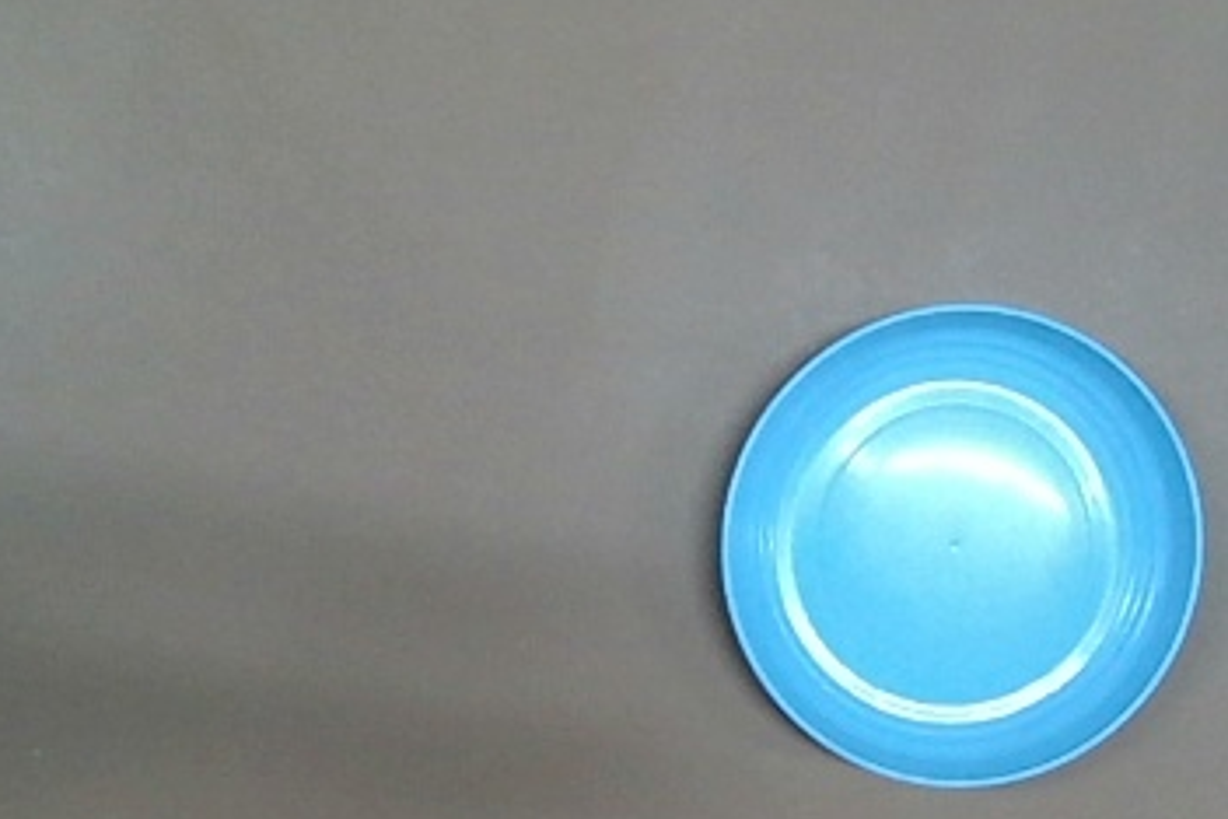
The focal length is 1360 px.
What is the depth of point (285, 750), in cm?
57.0
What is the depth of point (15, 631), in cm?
56.0
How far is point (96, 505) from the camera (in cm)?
55.7
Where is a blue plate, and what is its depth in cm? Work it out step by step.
Pixel: (963, 495)
Edges: (722, 546), (1201, 546)
Size in pixels = 1201 - 722 = 479 px
Real size: about 19.7 cm
Distance from the camera = focal length * real size / size in pixels = 1360 * 19.7 / 479 = 55.9 cm
